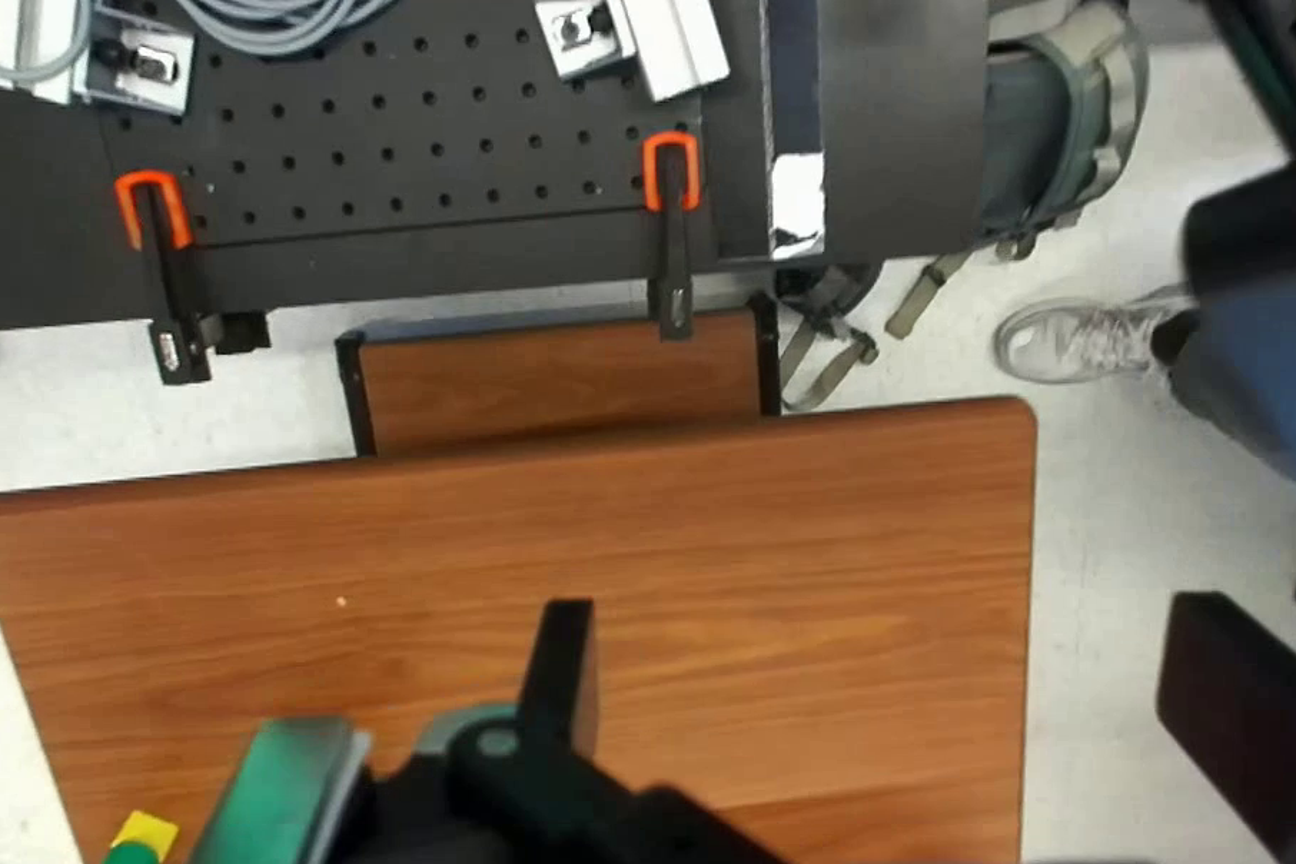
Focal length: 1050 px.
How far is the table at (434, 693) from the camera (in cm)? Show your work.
Real span ≈ 58.3 cm
Opposite edges: (38, 733), (1027, 635)
Apparent span = √((1027 − 38)² + (733 − 635)²) = 994 px
Depth = focal length × real span / apparent span = 1050 × 58.3 / 994 = 61.6 cm
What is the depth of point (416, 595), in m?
0.60
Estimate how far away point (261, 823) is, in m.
0.10
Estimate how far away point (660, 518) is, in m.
0.60
